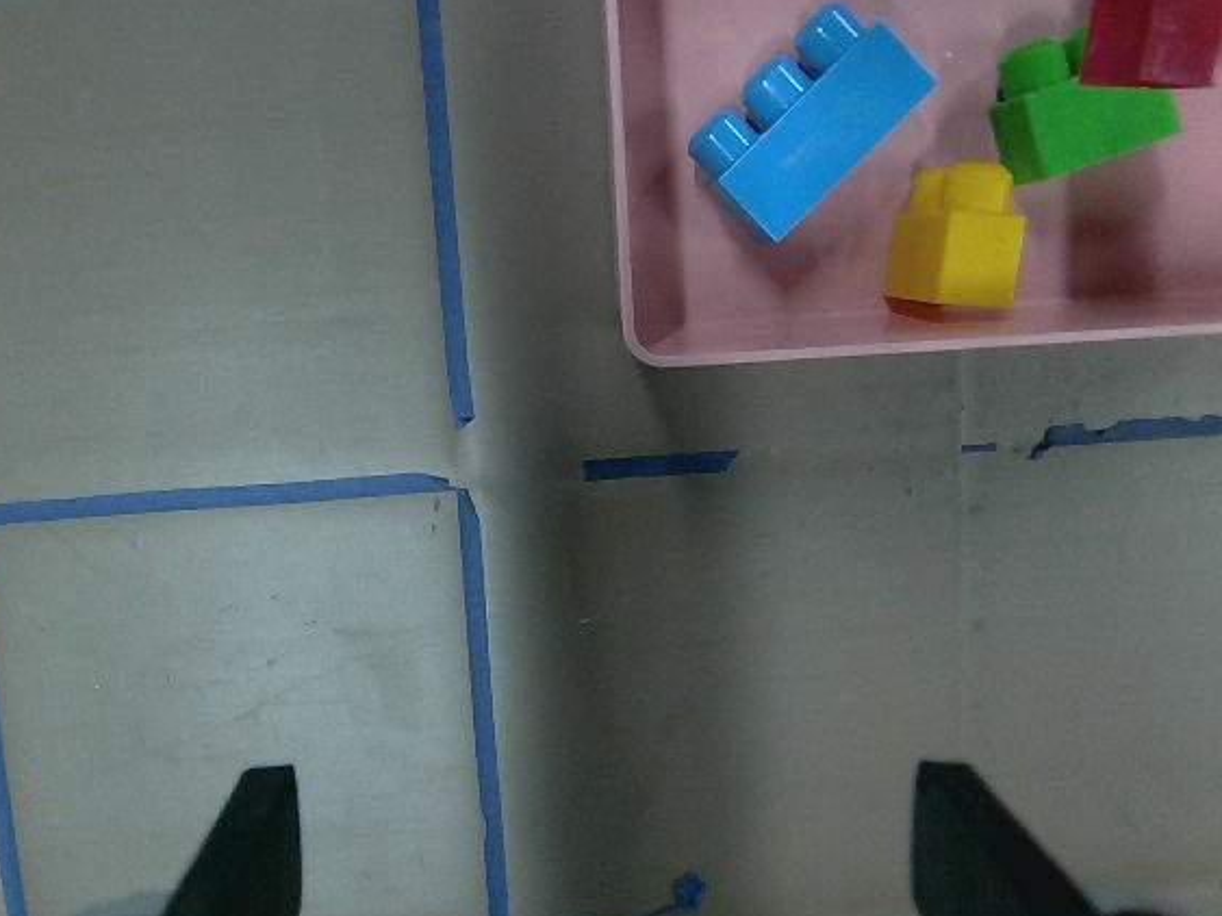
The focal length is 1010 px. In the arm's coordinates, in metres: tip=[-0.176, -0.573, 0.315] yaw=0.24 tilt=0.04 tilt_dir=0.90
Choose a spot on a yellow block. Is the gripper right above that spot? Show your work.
Yellow block: at (958, 235)
Spot straight below the gripper: (541, 477)
Gap right in the picture ≈ 0.168 m
Gap up in the picture ≈ 0.104 m
Picture right, in the arm's axes = (cos(yaw), sin(yaw)) = (cos(0.24), sin(0.24)) = (0.971, 0.238)
Picture up, in the arm's axes = (-sin(yaw), cos(yaw)) = (-0.238, 0.971)
Move = gap right × picture right + gap up × picture up = 0.168 × (0.971, 0.238) + 0.104 × (-0.238, 0.971) = (0.138, 0.141) m
Goal = tip + move = (-0.176, -0.573) + (0.138, 0.141) = (-0.038, -0.432) m
Length of the move = √(0.138² + 0.141²) = 0.197 m
Lined up (within 0.02 m)? 0.197 ≥ 0.02, so no
